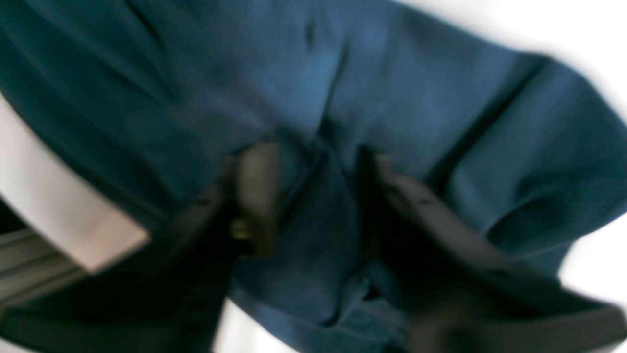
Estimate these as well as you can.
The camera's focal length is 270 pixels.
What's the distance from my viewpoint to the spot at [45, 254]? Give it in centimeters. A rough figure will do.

23

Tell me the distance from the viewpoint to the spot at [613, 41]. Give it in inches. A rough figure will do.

5

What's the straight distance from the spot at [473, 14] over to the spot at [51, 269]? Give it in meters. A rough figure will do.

0.36

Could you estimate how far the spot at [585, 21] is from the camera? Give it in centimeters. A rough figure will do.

14

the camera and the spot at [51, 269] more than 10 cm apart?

yes

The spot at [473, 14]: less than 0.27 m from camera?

yes

